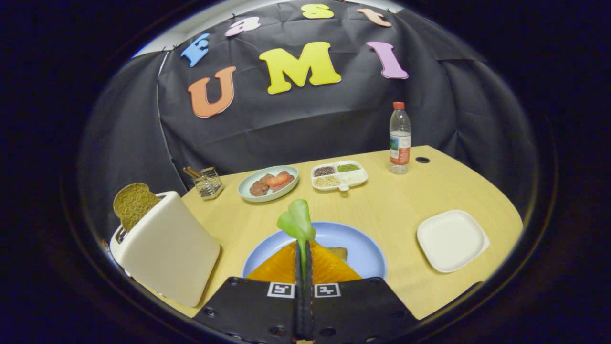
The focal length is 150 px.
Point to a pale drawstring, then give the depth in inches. Not visible.
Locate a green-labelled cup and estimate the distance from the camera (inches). No green-labelled cup in view.
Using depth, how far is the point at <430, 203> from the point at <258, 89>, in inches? 32.8 inches.
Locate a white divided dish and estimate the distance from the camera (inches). <355, 180>, 15.6 inches
